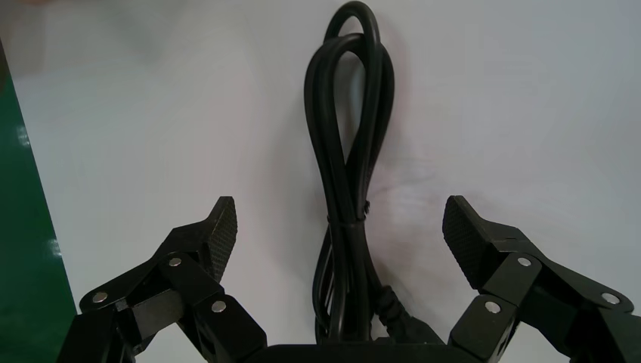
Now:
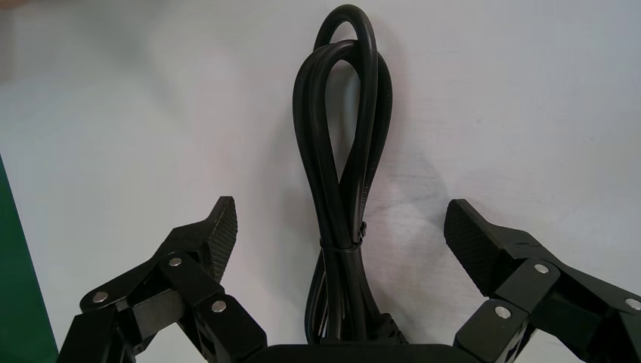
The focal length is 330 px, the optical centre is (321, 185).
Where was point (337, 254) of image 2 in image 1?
[343, 229]
